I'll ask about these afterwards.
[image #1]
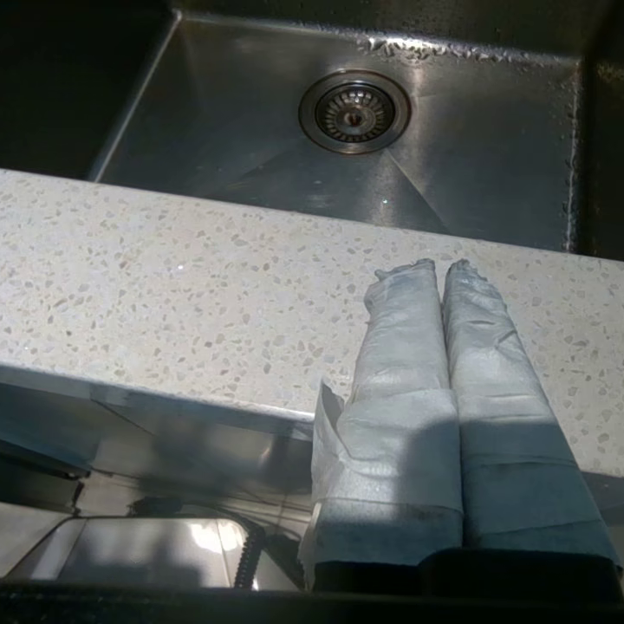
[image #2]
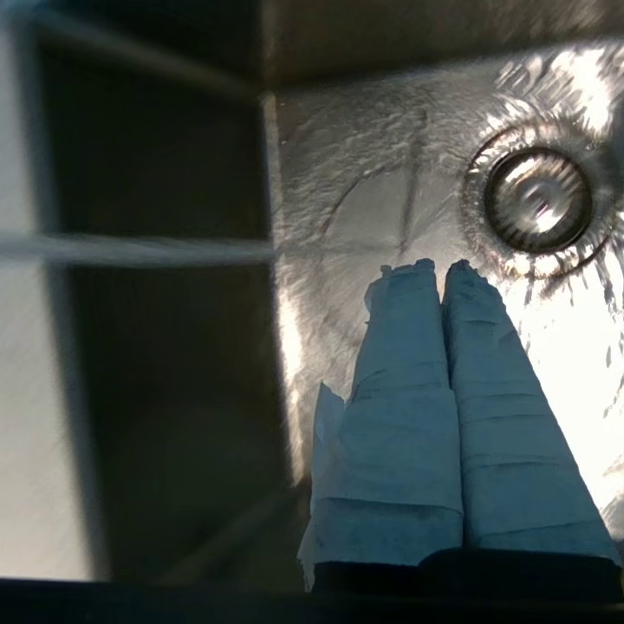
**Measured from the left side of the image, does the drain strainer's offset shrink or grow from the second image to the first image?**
shrink

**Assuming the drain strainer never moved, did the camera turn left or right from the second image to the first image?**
right

